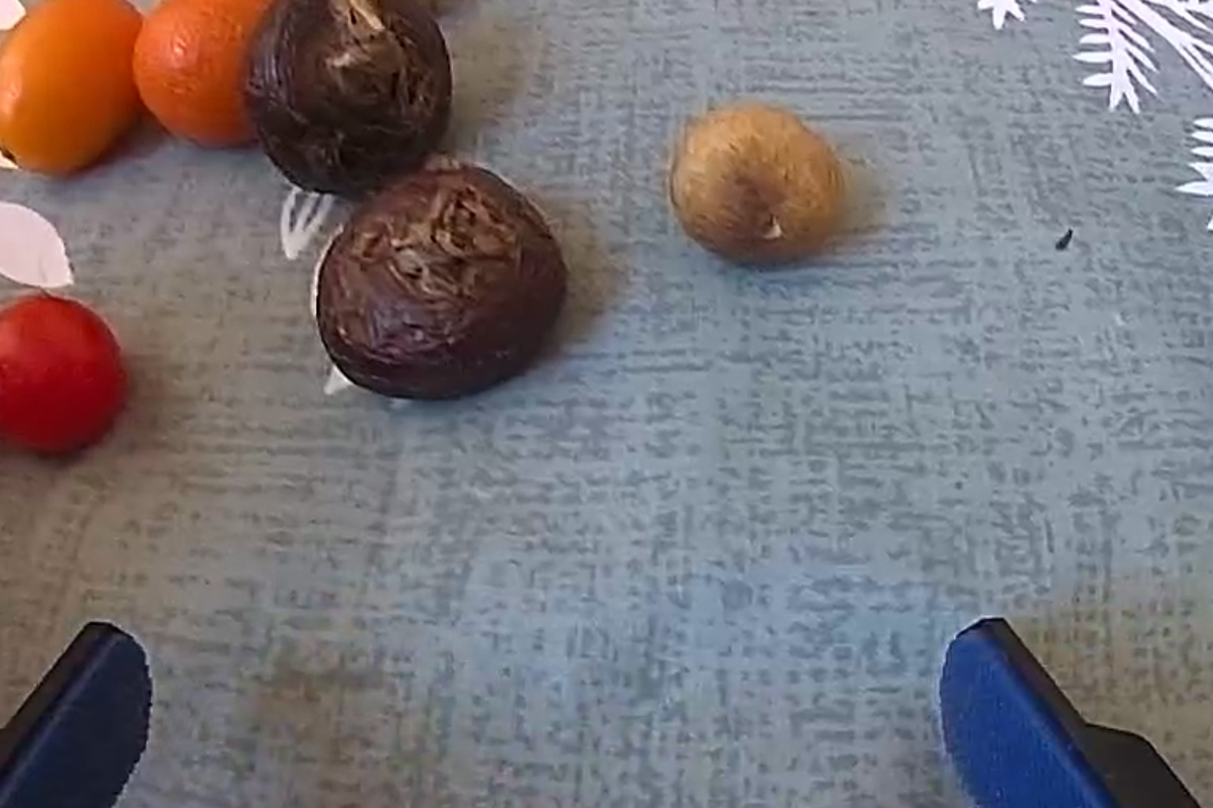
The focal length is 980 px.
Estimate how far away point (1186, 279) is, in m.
0.14
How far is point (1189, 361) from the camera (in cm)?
13.5
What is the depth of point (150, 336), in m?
0.17
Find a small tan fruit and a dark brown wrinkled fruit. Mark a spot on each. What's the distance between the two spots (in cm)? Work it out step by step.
Small tan fruit: pixel (754, 180), depth ≈ 14.5 cm
Dark brown wrinkled fruit: pixel (445, 282), depth ≈ 14.2 cm
Gap across the image ≈ 4.9 cm
Depth gap = 14.5 - 14.2 = 0.3 cm
Distance = √(gap across the image² + depth gap²) = √(4.9² + 0.3²) = 4.9 cm
